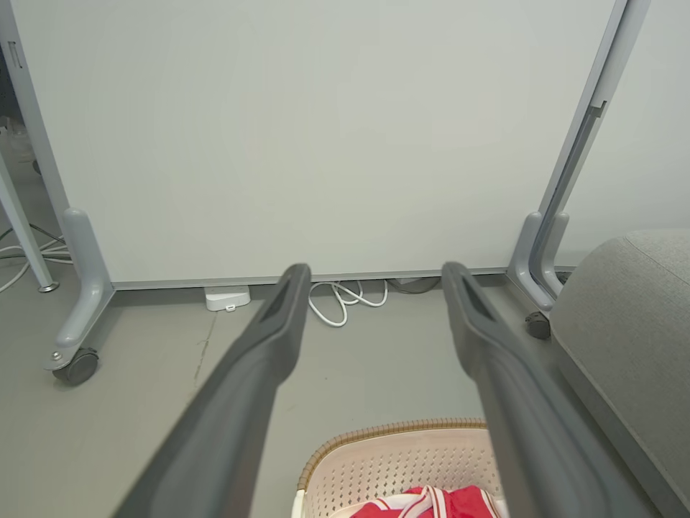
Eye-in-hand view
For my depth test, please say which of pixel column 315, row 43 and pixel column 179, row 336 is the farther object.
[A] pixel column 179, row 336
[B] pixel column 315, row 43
[A]
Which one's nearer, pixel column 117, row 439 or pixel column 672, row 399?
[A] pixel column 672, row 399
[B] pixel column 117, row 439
[A]
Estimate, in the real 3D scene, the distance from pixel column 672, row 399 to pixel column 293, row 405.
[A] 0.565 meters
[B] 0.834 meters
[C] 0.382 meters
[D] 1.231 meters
[A]
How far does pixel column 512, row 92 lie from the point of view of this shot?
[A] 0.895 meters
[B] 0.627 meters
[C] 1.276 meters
[B]
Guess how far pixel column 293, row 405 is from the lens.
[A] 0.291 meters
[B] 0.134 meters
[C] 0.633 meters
[C]
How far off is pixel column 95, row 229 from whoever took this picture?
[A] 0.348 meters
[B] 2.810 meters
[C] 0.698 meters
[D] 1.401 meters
[C]
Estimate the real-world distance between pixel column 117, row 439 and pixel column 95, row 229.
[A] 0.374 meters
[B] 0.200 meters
[A]
